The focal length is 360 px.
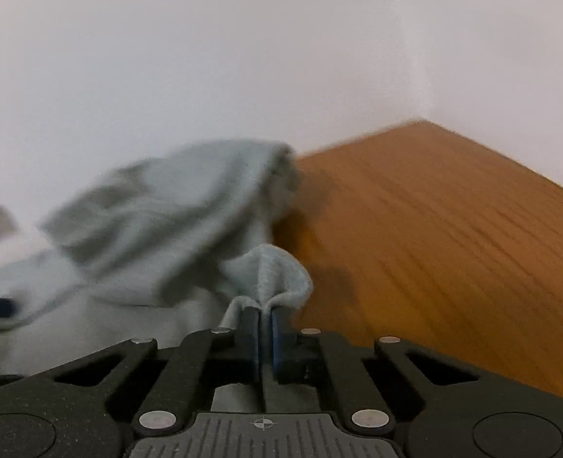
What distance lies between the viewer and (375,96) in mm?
435

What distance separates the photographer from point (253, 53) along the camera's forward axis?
37.0 centimetres

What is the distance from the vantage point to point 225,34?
13.80 inches

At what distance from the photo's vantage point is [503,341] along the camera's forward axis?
0.19 m

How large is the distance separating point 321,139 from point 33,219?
37.8 cm

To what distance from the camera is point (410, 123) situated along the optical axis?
468 millimetres

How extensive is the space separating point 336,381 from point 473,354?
0.559 feet

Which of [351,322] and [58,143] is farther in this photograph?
[58,143]

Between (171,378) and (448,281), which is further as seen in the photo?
(448,281)

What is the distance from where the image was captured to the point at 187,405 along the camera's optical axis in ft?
0.20

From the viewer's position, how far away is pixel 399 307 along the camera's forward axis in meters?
0.24

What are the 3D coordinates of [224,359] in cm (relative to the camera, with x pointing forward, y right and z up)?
(8.4, -1.4, -3.2)

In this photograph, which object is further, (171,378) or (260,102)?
(260,102)

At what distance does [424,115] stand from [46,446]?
51.8 cm

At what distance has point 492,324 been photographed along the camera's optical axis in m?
0.20

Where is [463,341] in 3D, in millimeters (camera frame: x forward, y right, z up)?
(203, 117, -71)

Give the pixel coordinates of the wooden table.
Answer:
(450, 234)

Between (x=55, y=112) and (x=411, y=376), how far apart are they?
0.40 meters
